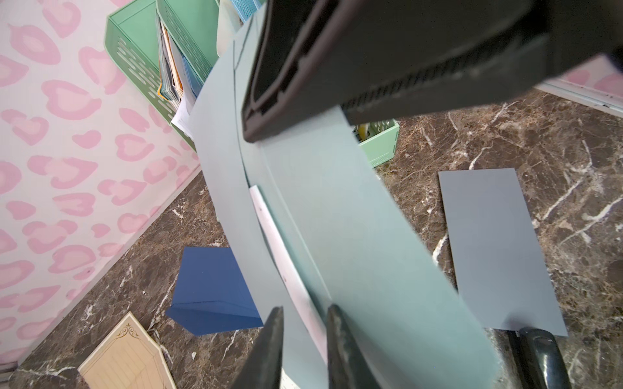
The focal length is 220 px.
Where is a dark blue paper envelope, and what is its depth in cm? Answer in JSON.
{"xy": [213, 305], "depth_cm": 40.5}
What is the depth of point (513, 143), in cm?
37.1
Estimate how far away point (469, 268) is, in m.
0.319
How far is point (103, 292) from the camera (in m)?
0.480
